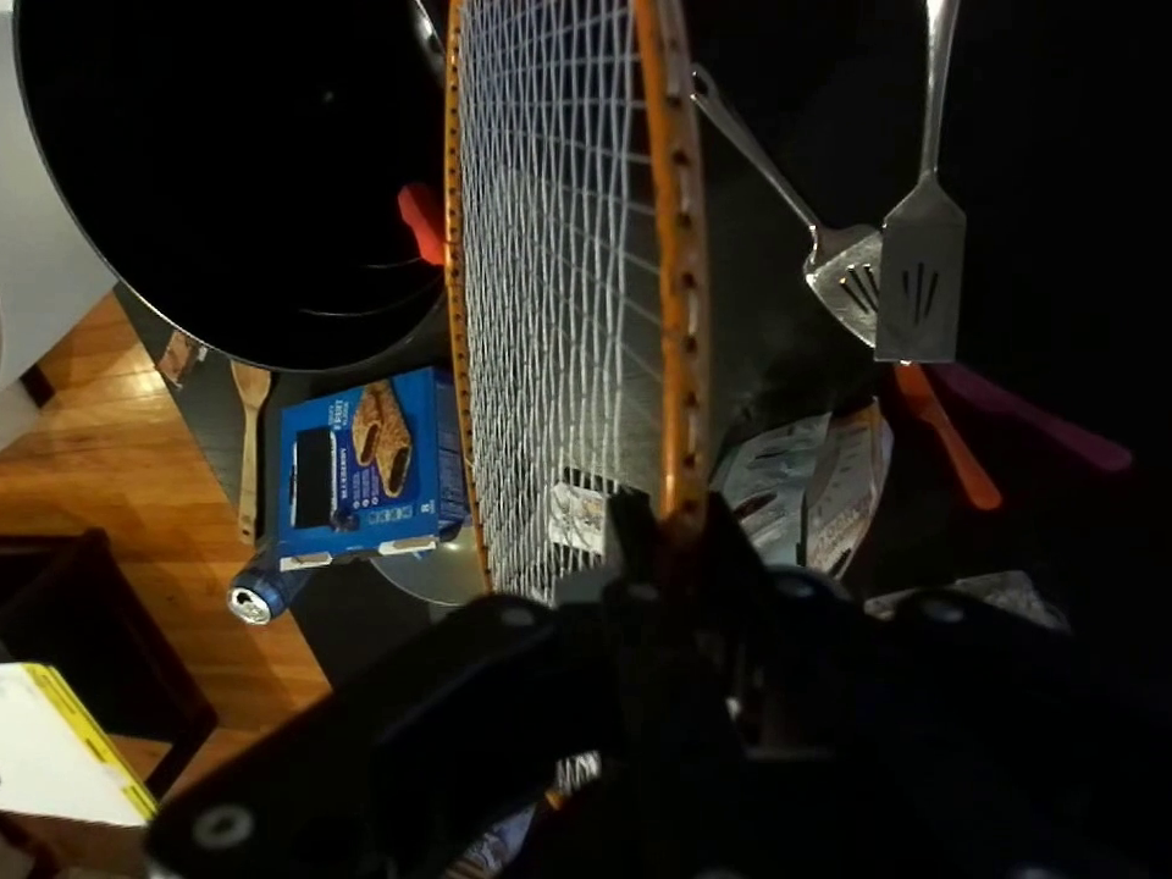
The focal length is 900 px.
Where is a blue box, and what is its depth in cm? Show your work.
Pixel: (371, 496)
Edge pixels: (354, 388), (378, 553)
Size in pixels = sqrt((378 - 354)**2 + (553 - 388)**2) = 167 px
True size ~ 16.8 cm
Distance = focal length * true size / size in pixels = 900 * 16.8 / 167 = 90.5 cm
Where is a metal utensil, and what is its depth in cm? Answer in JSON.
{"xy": [924, 224], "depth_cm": 64.5}
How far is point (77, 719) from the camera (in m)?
2.49
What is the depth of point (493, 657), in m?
0.11
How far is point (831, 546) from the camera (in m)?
0.67
